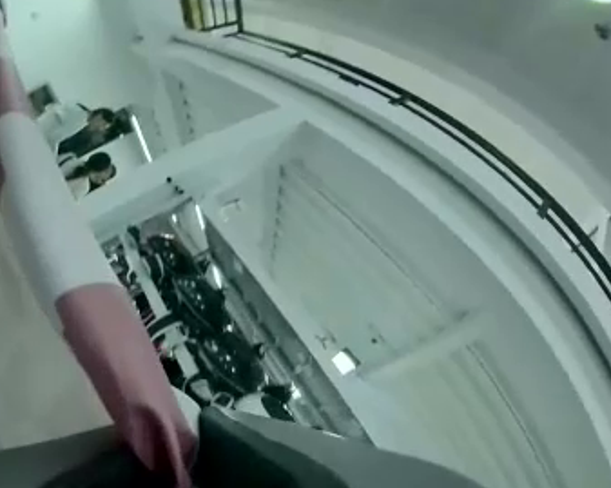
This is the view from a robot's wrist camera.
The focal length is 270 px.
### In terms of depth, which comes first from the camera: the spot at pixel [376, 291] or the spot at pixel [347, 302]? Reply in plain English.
the spot at pixel [376, 291]

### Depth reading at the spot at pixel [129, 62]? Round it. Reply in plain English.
That's 3.3 m.

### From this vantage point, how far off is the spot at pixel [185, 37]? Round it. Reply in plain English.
It's roughly 2.5 m from the lens.

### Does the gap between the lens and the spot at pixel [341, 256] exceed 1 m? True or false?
True

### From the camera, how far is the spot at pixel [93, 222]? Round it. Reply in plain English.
Maybe 1.0 m.

